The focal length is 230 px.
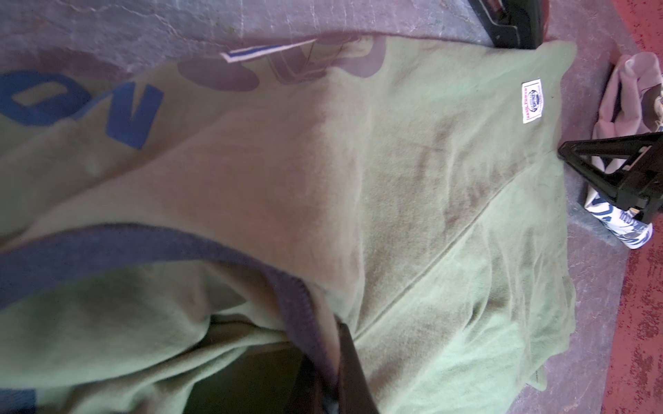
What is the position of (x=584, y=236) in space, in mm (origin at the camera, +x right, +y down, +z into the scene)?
(410, 47, 373)

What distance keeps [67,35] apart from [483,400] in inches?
14.18

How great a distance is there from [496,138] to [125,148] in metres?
0.292

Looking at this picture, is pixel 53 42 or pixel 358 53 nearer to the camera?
pixel 53 42

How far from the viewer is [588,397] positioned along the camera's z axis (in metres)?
0.426

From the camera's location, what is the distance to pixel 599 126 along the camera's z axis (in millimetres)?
351

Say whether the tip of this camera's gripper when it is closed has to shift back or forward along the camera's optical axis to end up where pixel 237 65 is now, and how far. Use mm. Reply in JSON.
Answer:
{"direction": "forward", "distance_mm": 41}

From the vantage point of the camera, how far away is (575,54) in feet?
1.034

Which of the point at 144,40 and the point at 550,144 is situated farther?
the point at 550,144

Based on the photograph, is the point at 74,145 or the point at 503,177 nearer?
the point at 74,145

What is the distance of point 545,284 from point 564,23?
12.57 inches

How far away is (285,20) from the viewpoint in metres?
0.144

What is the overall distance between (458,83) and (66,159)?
0.268m

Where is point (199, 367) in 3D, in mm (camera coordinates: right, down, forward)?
(-67, 77, 119)

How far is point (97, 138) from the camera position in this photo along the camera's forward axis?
11.1cm

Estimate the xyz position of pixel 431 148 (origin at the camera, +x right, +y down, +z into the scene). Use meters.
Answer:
(0.082, -0.043, 0.187)

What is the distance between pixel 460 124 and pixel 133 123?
23.4cm

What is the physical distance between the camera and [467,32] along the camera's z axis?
21.3 cm

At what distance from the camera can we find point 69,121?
105 mm

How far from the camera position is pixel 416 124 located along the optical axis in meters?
0.184

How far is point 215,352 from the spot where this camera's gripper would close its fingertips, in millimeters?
62

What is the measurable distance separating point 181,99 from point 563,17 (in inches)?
17.68

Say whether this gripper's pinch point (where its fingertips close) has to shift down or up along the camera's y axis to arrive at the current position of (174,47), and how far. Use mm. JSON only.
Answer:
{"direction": "up", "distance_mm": 129}

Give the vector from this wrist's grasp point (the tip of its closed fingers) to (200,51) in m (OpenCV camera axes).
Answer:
(-0.070, -0.130, 0.032)

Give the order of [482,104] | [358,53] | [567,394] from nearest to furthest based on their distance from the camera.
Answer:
[358,53]
[482,104]
[567,394]

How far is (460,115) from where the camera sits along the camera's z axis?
20.7 cm

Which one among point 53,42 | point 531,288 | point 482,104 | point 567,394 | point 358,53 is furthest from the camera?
point 567,394
